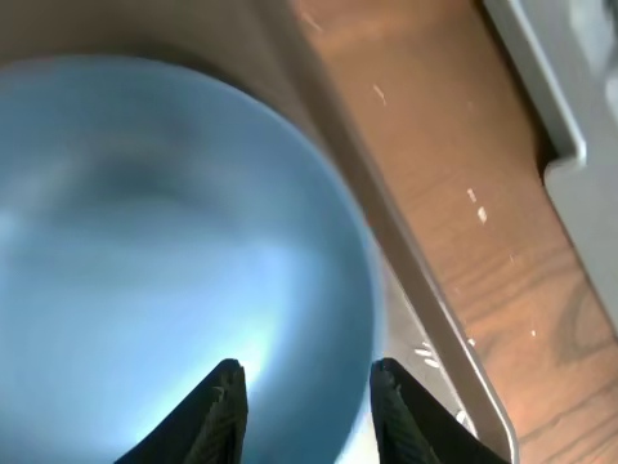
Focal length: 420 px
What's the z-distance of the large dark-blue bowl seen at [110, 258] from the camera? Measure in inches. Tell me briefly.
Looks like 7.7 in.

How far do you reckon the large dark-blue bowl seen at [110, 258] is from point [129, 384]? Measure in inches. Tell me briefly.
Roughly 2.4 in in a straight line.

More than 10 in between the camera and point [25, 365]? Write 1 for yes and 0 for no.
0

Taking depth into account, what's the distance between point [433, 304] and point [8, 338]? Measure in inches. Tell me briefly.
8.1 in or so.

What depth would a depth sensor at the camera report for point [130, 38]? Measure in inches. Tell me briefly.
8.0 in, roughly.

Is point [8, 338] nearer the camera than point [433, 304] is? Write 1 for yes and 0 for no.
1

